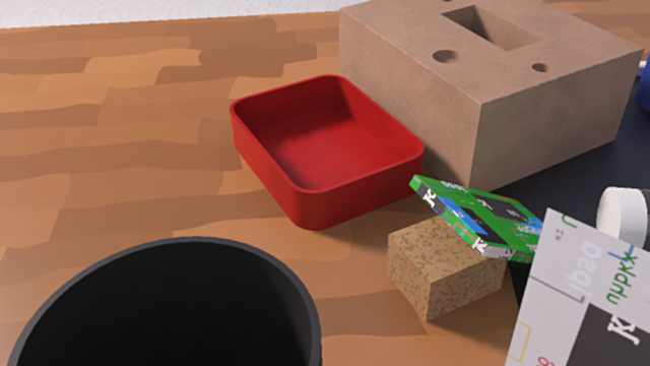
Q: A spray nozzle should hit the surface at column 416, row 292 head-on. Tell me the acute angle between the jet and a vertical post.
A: 90°.
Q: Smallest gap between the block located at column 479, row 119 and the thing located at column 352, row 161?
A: 0.012 m.
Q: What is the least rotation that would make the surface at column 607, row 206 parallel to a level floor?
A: 90°.
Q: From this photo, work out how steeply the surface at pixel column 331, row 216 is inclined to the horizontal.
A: 90°.
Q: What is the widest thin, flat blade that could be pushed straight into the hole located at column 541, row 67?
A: 0.013 m.
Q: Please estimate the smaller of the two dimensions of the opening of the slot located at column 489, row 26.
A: 0.036 m.
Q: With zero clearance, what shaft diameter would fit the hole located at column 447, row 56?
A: 0.021 m.
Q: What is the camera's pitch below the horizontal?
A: 38°.
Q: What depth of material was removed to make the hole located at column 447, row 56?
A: 0.006 m.
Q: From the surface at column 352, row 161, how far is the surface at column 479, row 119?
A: 0.113 m.
